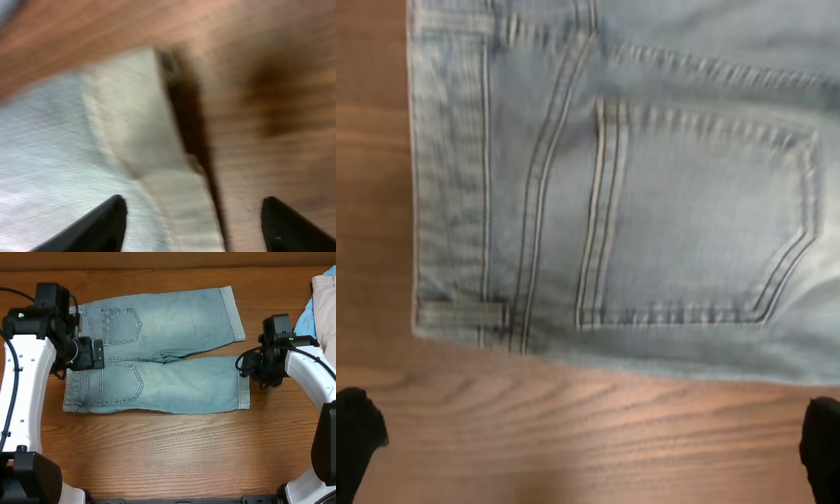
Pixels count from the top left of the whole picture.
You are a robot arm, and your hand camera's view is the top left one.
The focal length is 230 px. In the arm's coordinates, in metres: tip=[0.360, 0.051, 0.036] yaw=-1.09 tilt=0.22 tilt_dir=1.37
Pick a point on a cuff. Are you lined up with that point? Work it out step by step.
Cuff: pixel (132, 119)
Where the gripper would land: (206, 161)
Offset right in the image ~ -0.045 m
Offset up in the image ~ 0.024 m
Image right, in the arm's axes = (cos(yaw), sin(yaw)) = (cos(-1.09), sin(-1.09)) = (0.462, -0.887)
Image up, in the arm's axes = (-sin(yaw), cos(yaw)) = (0.887, 0.462)
Move = offset right * image right + offset up * image up = -0.045 * (0.462, -0.887) + 0.024 * (0.887, 0.462) = (0.000, 0.051) m
Goal = tip + move = (0.360, 0.051) + (0.000, 0.051) = (0.360, 0.102) m
Length of the move = sqrt(0.000**2 + 0.051**2) = 0.051 m
Lined up (within 0.02 m)? 0.051 >= 0.02, so no
